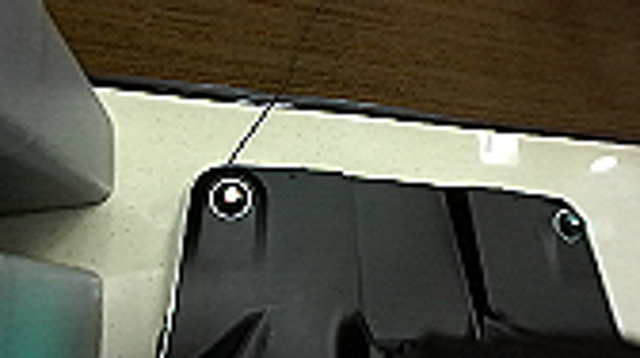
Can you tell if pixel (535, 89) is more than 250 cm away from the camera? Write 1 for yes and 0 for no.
0
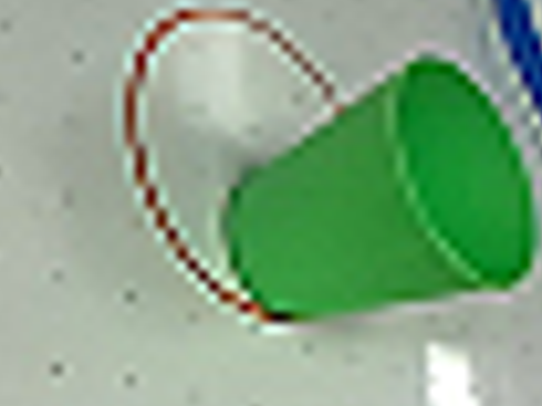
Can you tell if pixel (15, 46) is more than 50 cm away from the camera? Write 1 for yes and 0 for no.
0
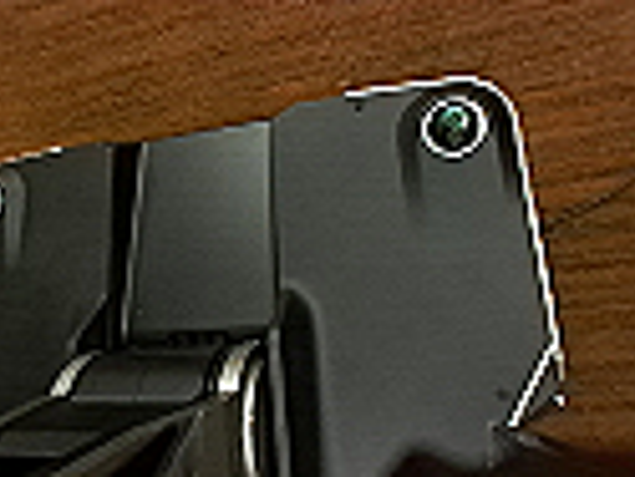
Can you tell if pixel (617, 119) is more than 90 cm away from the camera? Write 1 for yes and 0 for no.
0
